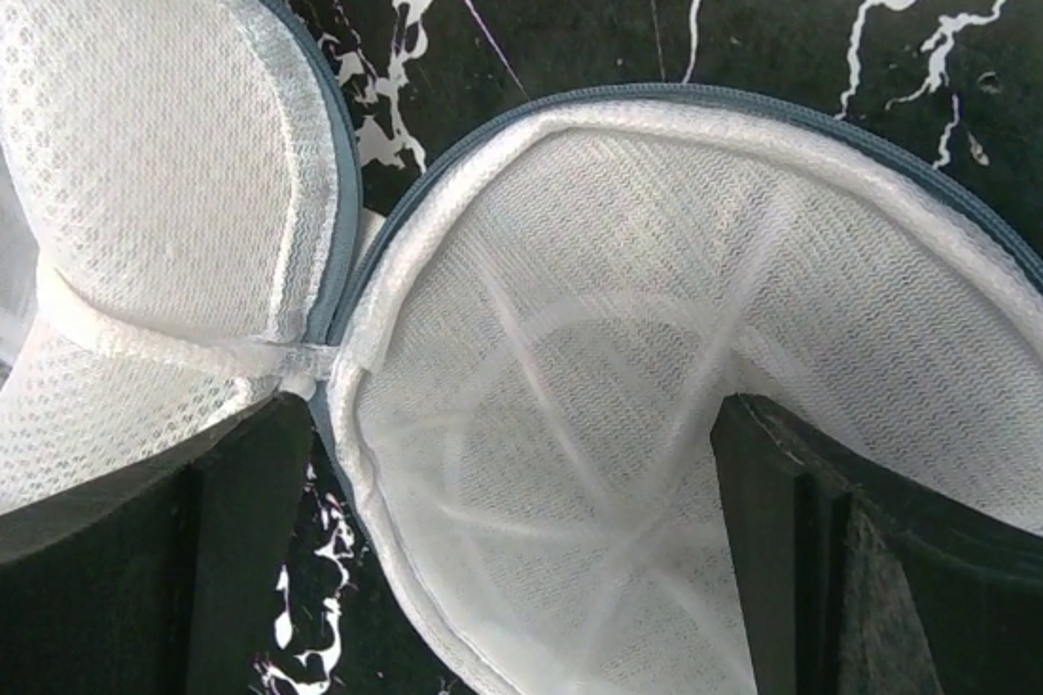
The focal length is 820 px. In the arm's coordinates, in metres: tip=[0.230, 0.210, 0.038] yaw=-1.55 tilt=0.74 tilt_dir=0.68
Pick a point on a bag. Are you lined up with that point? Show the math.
Bag: pixel (61, 267)
Where the gripper would land if lowered straight down: (554, 378)
Error right in the picture ≈ -0.071 m
Error up in the picture ≈ 0.025 m
Picture right, in the arm's axes = (cos(yaw), sin(yaw)) = (cos(-1.55), sin(-1.55)) = (0.021, -1.000)
Picture up, in the arm's axes = (-sin(yaw), cos(yaw)) = (1.000, 0.021)
Move = error right × picture right + error up × picture up = -0.071 × (0.021, -1.000) + 0.025 × (1.000, 0.021) = (0.024, 0.072) m
Target = tip + move = (0.230, 0.210) + (0.024, 0.072) = (0.254, 0.282) m
Length of the move = √(0.024² + 0.072²) = 0.076 m
Lined up (within 0.02 m)? 0.076 ≥ 0.02, so no
